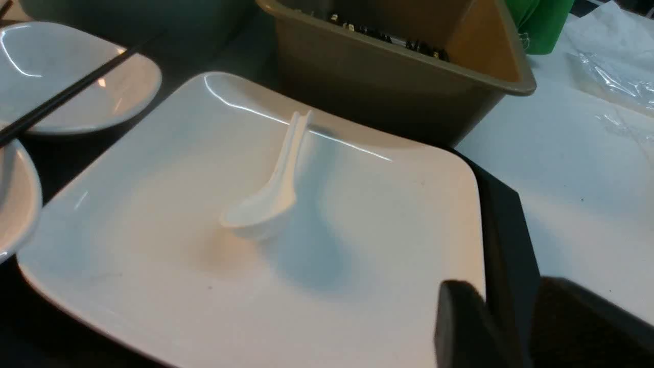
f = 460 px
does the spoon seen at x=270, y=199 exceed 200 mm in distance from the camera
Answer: Yes
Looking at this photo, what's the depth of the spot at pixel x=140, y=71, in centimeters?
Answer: 34.2 cm or so.
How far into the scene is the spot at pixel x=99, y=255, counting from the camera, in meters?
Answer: 0.245 m or so.
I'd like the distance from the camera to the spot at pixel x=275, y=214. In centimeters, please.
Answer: 29.9 cm from the camera.
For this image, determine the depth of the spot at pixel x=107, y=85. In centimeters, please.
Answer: Estimated at 34.7 cm.
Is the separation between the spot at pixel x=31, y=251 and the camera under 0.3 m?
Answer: Yes
